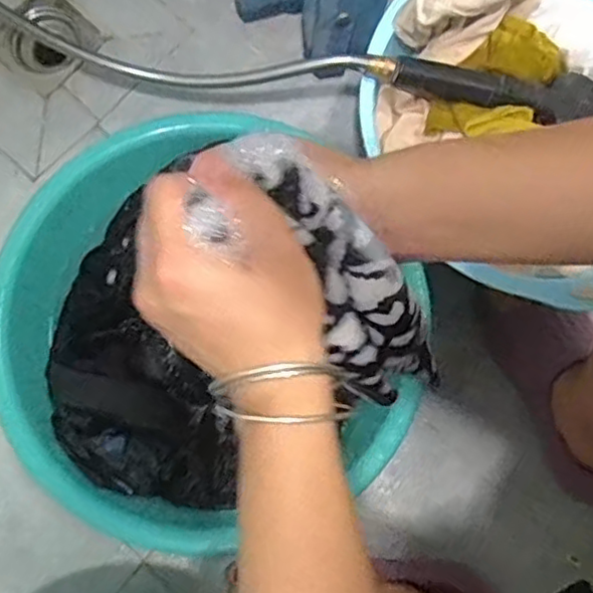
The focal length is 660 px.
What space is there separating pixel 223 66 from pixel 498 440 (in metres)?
0.517

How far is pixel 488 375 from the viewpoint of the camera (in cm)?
72.7

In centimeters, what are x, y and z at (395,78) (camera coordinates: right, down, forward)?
(9.3, -20.4, 62.1)

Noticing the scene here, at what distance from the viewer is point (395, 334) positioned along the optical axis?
321 millimetres

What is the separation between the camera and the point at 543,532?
68.7 cm

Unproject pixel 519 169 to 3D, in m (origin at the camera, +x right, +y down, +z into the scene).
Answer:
(0.094, -0.054, 0.281)

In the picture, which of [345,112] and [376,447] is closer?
[376,447]

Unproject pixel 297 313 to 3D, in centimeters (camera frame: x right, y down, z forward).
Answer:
(0.0, 0.7, 28.3)

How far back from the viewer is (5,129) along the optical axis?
0.748 meters

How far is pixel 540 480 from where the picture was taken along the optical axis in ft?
2.309

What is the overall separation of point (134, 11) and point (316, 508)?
70.0 centimetres

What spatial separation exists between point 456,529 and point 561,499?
0.118 metres

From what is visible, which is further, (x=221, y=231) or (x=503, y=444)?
(x=503, y=444)

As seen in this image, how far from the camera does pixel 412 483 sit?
69.4 centimetres

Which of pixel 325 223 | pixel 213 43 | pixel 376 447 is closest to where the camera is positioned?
pixel 325 223

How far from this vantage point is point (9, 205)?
732mm

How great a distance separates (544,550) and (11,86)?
30.44 inches

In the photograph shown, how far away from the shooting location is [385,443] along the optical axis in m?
0.568

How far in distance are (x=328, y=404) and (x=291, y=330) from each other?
0.036 m

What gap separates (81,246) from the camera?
24.56 inches

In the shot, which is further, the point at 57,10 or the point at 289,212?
the point at 57,10

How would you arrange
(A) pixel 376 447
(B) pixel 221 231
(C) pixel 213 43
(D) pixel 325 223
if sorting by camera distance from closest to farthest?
(B) pixel 221 231
(D) pixel 325 223
(A) pixel 376 447
(C) pixel 213 43

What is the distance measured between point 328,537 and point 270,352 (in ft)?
0.251
